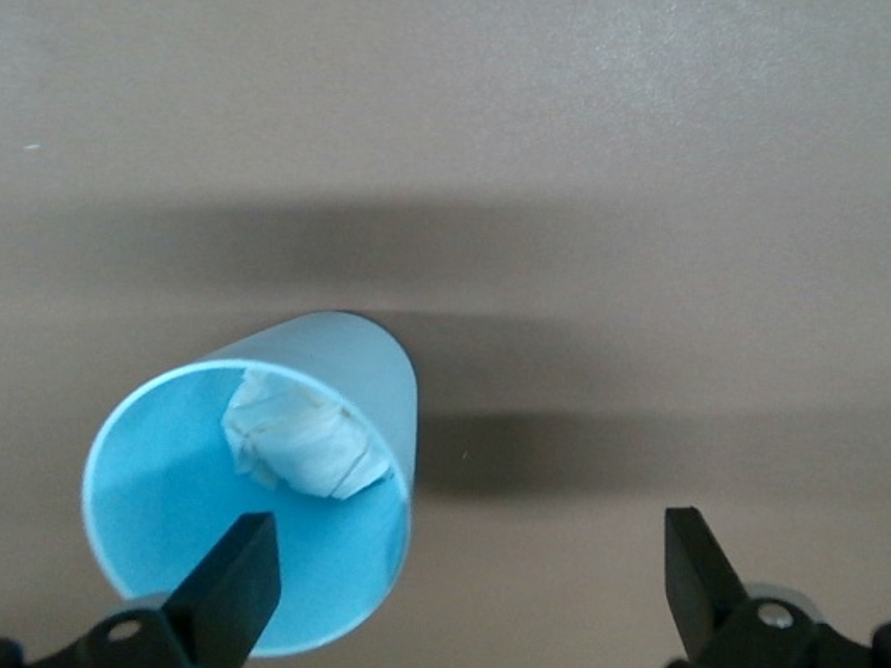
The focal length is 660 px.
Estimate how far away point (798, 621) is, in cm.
10.2
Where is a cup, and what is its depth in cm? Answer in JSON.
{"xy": [162, 488], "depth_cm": 18.2}
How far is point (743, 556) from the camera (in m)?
0.240
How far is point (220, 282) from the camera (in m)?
0.218
